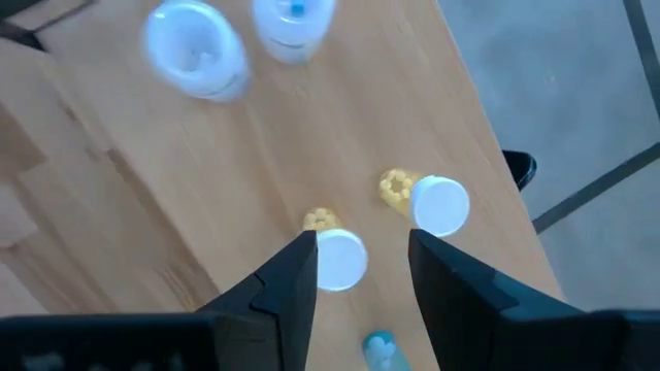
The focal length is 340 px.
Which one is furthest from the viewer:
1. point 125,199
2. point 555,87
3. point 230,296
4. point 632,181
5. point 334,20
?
point 632,181

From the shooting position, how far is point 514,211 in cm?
22.6

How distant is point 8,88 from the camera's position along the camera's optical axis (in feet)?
0.94

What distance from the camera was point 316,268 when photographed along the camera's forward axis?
94 millimetres

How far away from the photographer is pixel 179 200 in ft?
0.61

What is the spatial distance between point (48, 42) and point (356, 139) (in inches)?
6.52

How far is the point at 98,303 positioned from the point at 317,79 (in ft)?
1.05

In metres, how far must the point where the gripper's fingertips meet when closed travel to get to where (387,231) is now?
0.11

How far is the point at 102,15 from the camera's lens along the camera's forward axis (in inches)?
6.54

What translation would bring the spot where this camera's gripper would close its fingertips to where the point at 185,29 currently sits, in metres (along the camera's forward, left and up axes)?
(0.009, 0.065, 0.074)

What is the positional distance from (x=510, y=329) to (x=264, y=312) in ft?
0.14

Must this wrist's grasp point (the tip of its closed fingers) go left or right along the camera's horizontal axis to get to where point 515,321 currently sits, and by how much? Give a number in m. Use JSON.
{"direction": "right", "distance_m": 0.019}

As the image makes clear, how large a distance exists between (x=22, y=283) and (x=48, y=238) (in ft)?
0.17

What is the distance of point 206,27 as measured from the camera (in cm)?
12.0

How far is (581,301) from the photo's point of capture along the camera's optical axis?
4.830 feet

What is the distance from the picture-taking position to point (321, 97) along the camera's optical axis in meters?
0.20

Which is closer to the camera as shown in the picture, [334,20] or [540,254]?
[334,20]

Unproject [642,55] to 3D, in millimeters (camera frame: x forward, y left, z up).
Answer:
(1344, -1241, 531)

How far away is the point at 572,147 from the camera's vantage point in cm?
135.3

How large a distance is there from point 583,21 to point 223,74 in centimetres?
162.6

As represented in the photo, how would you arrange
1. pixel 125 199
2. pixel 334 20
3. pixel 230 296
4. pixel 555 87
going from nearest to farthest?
pixel 230 296 → pixel 334 20 → pixel 125 199 → pixel 555 87

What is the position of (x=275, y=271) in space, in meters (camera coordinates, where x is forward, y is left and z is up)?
(0.075, 0.014, -0.019)

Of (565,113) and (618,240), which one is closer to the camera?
(565,113)

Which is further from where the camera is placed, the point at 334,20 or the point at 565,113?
the point at 565,113

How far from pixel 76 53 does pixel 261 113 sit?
95 mm

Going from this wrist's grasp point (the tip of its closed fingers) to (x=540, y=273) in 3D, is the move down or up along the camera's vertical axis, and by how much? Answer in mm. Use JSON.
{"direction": "down", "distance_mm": 44}

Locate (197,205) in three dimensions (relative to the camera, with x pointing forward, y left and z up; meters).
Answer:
(0.189, 0.079, -0.011)
